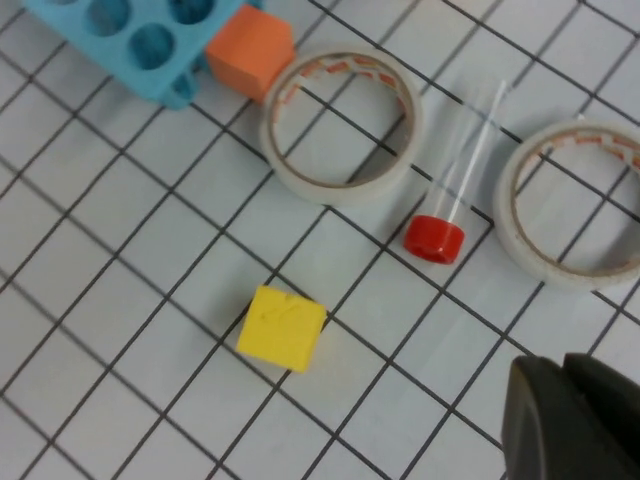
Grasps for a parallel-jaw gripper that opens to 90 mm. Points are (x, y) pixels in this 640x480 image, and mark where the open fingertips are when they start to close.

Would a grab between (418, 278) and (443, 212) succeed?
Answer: Yes

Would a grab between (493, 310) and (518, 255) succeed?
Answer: No

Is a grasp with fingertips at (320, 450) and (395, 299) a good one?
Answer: No

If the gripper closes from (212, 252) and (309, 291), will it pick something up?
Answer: No

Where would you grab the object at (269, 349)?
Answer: [[235, 315], [339, 352]]

